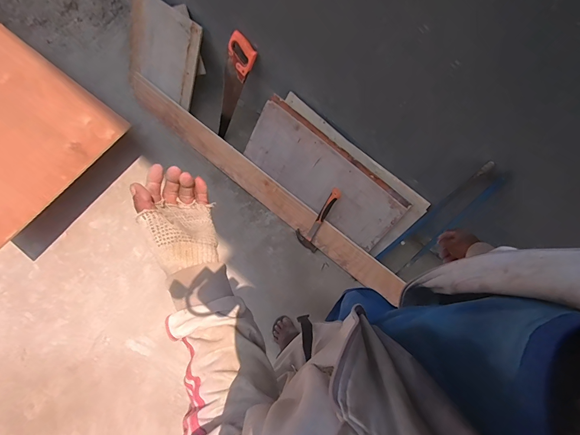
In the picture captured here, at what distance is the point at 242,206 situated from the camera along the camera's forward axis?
157.3 cm

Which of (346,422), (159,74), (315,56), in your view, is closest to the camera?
(346,422)

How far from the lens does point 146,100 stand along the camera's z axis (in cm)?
164.3

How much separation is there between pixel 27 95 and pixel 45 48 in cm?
61.6

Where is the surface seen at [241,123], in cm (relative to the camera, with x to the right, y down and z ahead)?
(-24.3, -47.0, 167.9)

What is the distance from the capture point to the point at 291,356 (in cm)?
56.3

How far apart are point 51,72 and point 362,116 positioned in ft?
4.510

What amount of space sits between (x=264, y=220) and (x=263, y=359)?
3.753 ft

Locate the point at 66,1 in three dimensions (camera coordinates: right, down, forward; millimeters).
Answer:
(-1199, -1154, 1877)

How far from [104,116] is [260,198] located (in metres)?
0.724

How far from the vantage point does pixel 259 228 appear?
4.955 ft

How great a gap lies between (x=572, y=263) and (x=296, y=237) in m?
1.265

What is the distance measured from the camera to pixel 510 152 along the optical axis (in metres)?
0.822

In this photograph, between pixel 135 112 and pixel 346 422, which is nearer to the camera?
pixel 346 422

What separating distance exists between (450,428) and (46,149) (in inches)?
66.53

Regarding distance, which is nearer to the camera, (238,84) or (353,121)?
(353,121)

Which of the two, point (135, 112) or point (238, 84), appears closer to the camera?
point (238, 84)

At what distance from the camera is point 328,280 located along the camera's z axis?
4.677ft

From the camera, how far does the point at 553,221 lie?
0.832 m

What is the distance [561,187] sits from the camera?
771 mm

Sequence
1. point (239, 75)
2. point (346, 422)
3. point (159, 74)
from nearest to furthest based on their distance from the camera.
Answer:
point (346, 422) < point (239, 75) < point (159, 74)

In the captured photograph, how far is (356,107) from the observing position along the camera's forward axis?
1.168 m

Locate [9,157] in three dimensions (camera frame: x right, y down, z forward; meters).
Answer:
(-1.148, -0.240, 1.385)
